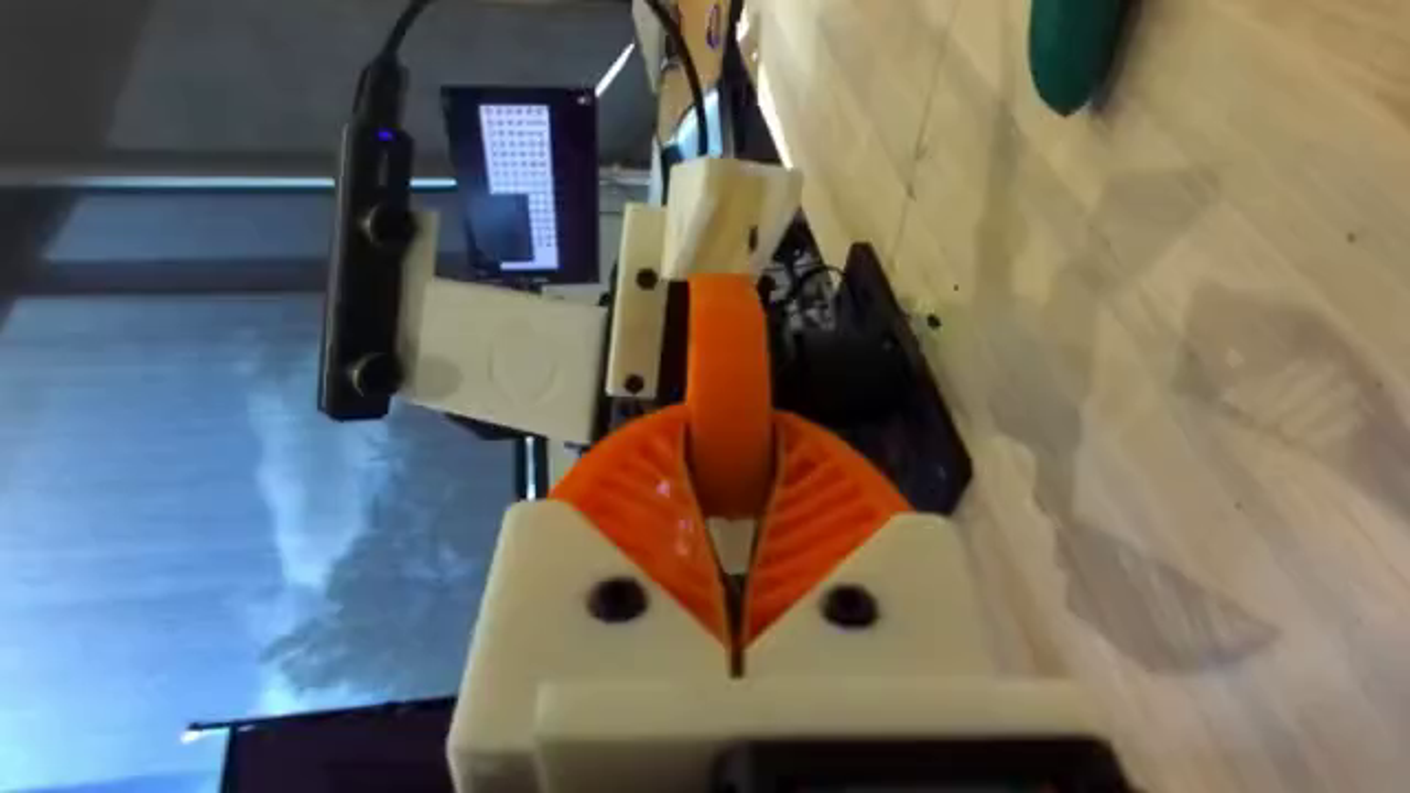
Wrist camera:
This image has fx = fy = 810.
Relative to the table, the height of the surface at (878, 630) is 7.0 in.
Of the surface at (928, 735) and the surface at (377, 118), the surface at (928, 735) is lower.
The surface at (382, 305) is 11.3 in above the table.
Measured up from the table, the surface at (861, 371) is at 1.4 in.
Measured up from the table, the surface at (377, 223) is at 11.2 in.
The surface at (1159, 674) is 0.0 in above the table.
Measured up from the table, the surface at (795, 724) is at 7.7 in.
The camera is 8.7 in above the table.
